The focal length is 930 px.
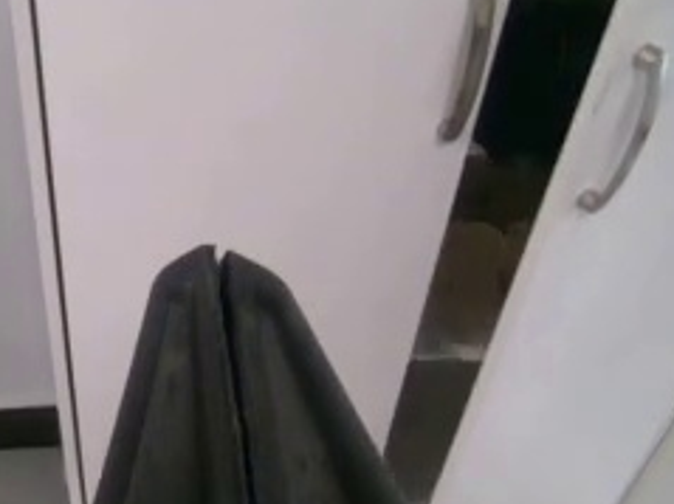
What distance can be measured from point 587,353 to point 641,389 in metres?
0.114

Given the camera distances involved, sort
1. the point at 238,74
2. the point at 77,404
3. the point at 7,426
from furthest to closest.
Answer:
the point at 7,426 > the point at 77,404 > the point at 238,74

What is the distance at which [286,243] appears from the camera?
27.18 inches

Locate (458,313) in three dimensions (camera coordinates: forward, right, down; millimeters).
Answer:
(818, 98, 54)

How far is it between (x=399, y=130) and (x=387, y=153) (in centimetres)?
1.9

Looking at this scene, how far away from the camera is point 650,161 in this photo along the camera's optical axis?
0.675 m

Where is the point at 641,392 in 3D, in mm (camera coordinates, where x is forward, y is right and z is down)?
(902, 270, 130)

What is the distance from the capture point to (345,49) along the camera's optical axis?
1.933ft

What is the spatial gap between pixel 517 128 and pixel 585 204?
73mm

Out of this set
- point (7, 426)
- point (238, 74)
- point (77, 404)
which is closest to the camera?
point (238, 74)

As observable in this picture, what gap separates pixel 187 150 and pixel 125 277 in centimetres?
12.2

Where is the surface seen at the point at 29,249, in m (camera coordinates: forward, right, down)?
(1.022, -0.352, -0.005)

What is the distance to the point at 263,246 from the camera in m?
0.671

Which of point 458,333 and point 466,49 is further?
point 458,333

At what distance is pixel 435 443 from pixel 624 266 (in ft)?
0.900

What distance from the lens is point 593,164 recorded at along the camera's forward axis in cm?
65.2

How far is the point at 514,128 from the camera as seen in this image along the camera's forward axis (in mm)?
696

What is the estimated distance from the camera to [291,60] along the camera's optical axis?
58.5 centimetres

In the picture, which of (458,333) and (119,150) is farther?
(458,333)

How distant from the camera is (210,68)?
0.575m

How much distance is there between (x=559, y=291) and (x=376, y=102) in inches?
8.51

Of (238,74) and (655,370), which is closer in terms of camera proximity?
(238,74)

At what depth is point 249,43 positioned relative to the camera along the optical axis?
0.569 m
